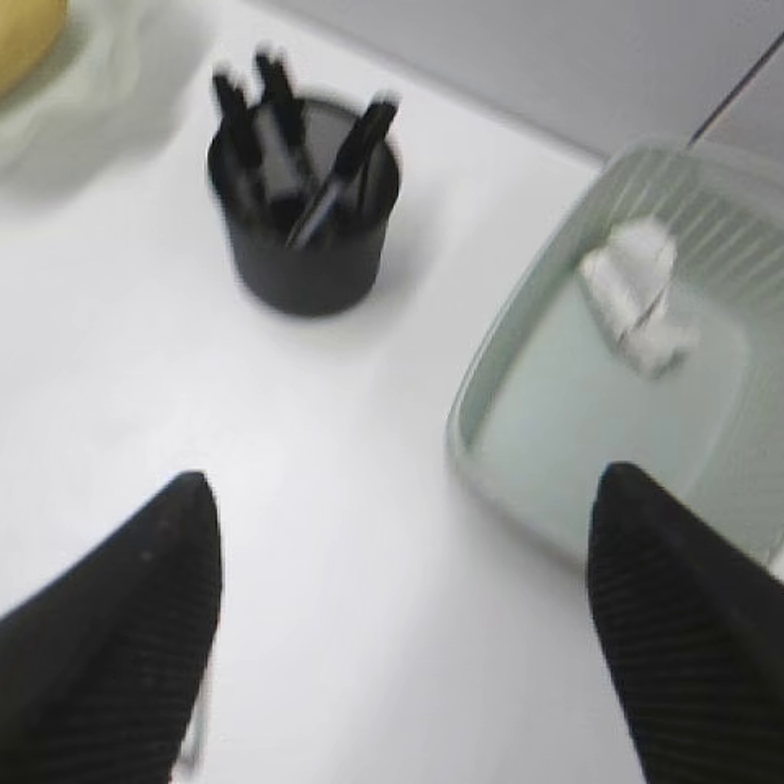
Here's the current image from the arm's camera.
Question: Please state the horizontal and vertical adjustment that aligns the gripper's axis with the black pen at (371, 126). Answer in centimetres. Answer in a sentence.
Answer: The sideways and vertical offset from the gripper's axis to the black pen at (371, 126) is 1.2 centimetres left and 2.5 centimetres up.

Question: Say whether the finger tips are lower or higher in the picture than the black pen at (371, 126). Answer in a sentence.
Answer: The finger tips are lower in the picture.

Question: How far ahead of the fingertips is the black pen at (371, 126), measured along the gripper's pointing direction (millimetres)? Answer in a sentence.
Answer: The approach-axis offset between the TCP and the black pen at (371, 126) is 238 millimetres.

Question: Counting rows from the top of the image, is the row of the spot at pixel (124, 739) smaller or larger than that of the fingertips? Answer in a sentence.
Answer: The row number is larger for the spot at pixel (124, 739).

